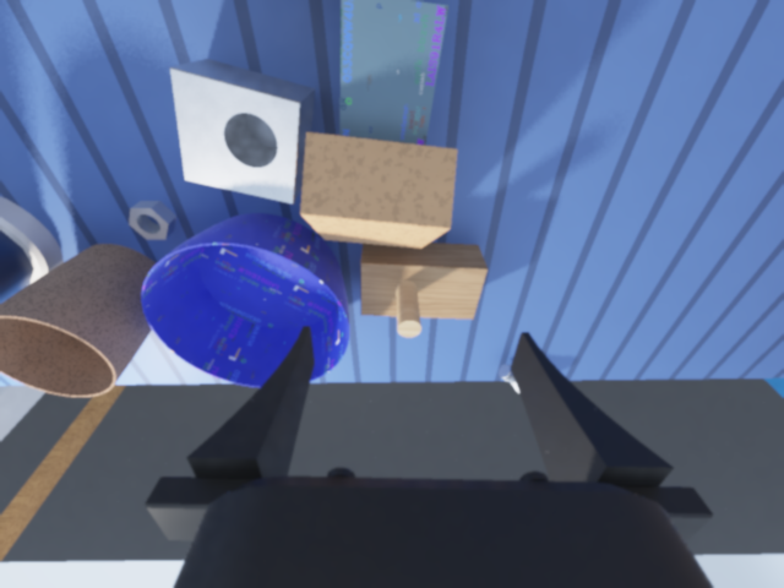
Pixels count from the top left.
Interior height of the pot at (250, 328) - 61 millimeters
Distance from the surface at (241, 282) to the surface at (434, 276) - 170 millimeters
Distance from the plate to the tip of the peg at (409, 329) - 45 millimeters
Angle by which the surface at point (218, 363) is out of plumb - 7°
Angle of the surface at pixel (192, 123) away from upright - 90°
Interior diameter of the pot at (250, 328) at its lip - 144 millimeters
